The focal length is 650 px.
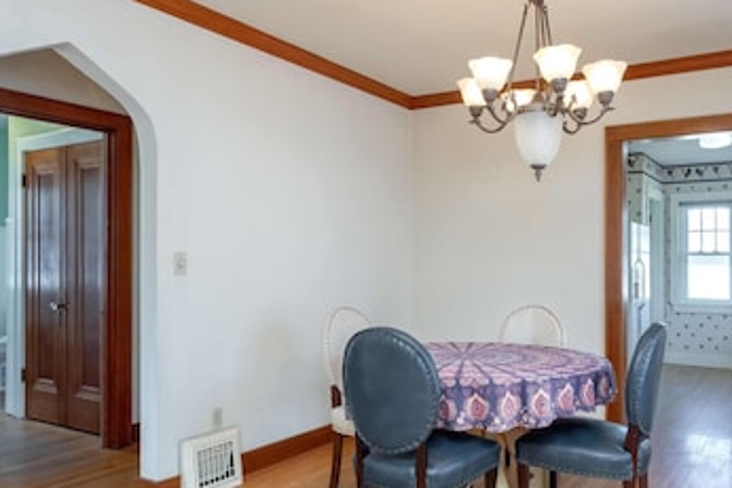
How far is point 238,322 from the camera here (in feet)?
12.2

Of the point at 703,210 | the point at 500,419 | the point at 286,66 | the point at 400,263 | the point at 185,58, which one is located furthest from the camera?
the point at 703,210

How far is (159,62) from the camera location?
332 centimetres

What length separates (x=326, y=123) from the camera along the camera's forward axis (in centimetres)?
439

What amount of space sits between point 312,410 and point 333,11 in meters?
2.41

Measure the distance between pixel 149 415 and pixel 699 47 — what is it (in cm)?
366

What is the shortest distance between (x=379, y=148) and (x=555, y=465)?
9.37 feet

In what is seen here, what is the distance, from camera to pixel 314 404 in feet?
13.9

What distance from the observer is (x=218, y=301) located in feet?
11.8

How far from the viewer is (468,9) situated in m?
3.32

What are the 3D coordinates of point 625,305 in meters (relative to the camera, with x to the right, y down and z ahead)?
(1.82, 0.43, 4.41)

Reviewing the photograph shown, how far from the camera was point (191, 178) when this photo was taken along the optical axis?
3.47 metres

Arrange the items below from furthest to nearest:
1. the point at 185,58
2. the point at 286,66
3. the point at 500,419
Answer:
the point at 286,66, the point at 185,58, the point at 500,419

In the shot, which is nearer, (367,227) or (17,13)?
(17,13)

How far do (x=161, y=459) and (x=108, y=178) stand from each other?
2.02 m

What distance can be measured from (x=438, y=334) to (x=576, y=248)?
1281mm

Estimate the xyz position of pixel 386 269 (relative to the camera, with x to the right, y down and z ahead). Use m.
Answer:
(0.17, 0.19, 4.91)

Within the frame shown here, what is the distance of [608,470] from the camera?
2.49m

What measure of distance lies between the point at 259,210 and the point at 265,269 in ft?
1.14

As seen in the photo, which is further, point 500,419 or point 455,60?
point 455,60

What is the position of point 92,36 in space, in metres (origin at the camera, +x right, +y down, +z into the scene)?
(-1.19, -0.91, 3.03)

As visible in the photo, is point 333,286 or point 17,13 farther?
point 333,286

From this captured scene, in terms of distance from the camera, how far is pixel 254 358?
3.81 metres
